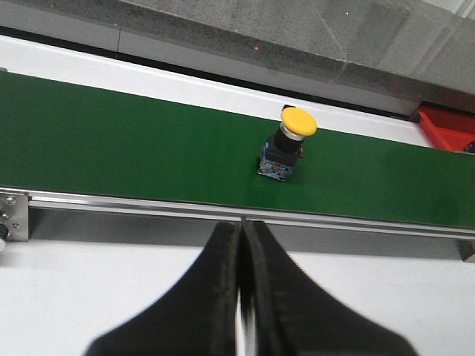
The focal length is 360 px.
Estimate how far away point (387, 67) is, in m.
0.671
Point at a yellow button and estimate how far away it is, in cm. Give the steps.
Position in the image: (297, 120)
Edge pixels: (281, 112), (315, 130)
Span in pixels = sqrt((315 - 281)^2 + (130 - 112)^2) = 38 px
Actual span: about 3.8 cm
Distance = focal length * actual span / span in pixels = 360 * 3.8 / 38 = 36.0 cm
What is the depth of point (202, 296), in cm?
7.3
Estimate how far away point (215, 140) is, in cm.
40.9
